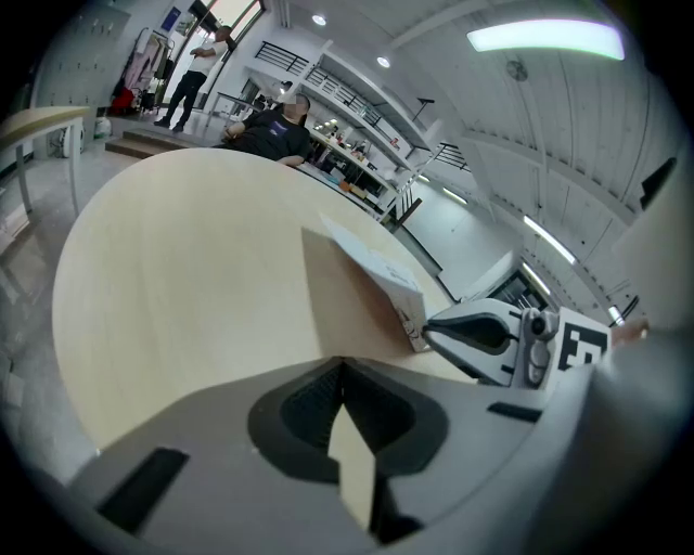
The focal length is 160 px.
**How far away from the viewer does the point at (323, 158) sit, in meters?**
3.941 meters

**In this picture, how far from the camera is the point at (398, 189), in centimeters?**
220.6 centimeters

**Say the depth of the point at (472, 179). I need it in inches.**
143.7 inches

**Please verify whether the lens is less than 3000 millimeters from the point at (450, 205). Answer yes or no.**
No

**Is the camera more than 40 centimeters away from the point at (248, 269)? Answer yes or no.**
No

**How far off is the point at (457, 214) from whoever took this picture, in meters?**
4.761 meters

